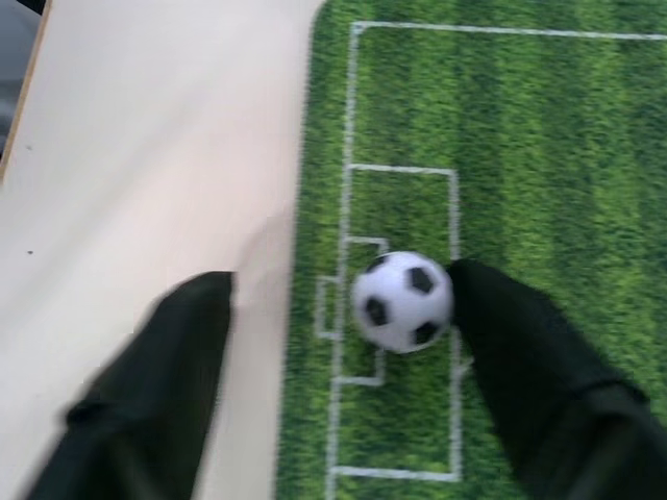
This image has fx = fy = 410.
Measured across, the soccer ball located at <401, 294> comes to 0.9 inches.
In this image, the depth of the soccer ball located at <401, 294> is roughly 3.3 inches.
